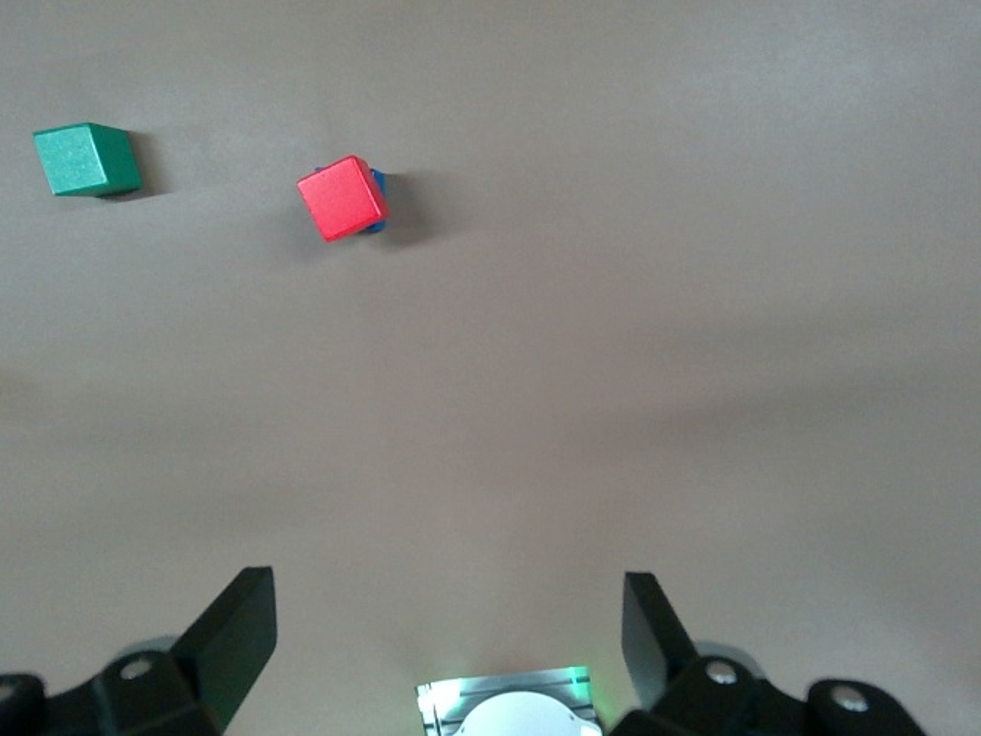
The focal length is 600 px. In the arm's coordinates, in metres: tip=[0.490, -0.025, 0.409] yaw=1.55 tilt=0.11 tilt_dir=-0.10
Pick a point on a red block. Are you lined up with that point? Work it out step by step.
Red block: pixel (342, 200)
Spot straight below the gripper: (482, 333)
Error right in the picture ≈ -0.100 m
Error up in the picture ≈ 0.120 m
Picture right, in the arm's axes = (cos(yaw), sin(yaw)) = (cos(1.55), sin(1.55)) = (0.021, 1.000)
Picture up, in the arm's axes = (-sin(yaw), cos(yaw)) = (-1.000, 0.021)
Move = error right × picture right + error up × picture up = -0.100 × (0.021, 1.000) + 0.120 × (-1.000, 0.021) = (-0.122, -0.097) m
Goal = tip + move = (0.490, -0.025) + (-0.122, -0.097) = (0.368, -0.122) m
Distance to move = √((-0.122)² + (-0.097)²) = 0.156 m
Lined up (within 0.02 m)? 0.156 ≥ 0.02, so no
